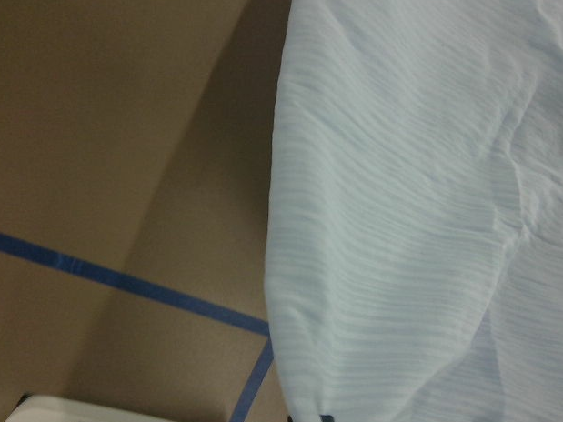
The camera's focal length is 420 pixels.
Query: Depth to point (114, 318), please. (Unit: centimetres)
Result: Point (114, 318) sits about 24.3cm away.
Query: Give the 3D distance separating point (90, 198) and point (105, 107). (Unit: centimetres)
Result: It's about 5.1cm.
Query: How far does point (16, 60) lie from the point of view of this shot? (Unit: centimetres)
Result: The depth is 21.4cm.
